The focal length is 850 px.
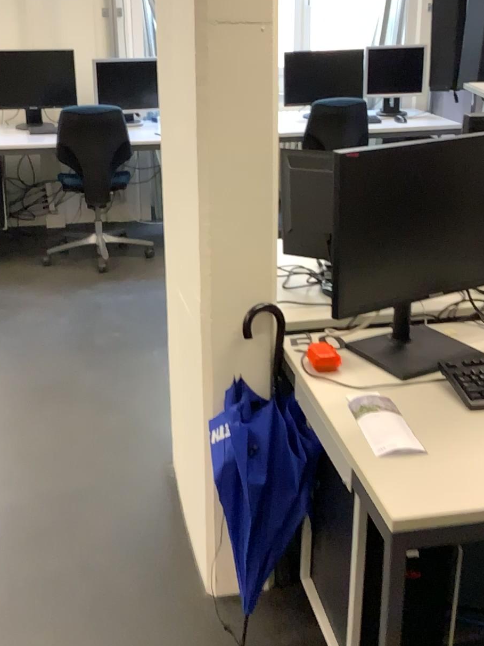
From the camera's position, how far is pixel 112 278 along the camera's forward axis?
15.7ft

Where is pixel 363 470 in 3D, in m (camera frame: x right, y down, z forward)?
(0.22, 0.27, 1.56)

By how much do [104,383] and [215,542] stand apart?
1.32m

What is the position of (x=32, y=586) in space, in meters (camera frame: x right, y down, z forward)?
(-0.58, 0.72, 2.38)

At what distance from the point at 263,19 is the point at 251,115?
21 cm

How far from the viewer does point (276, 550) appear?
6.97ft

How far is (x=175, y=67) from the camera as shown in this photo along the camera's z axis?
187cm

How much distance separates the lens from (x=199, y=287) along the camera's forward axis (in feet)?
6.76

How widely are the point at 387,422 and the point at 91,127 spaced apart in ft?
12.0

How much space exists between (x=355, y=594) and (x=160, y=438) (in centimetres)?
162

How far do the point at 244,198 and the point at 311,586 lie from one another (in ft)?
3.11

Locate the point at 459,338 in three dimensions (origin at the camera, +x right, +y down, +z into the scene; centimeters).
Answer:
(53, 4, 207)

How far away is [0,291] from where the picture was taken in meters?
4.65

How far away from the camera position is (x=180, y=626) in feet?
7.33

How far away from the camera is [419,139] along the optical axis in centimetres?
185

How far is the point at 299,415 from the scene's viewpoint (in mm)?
2050

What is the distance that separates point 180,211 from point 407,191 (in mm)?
530

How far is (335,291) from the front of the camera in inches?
74.6
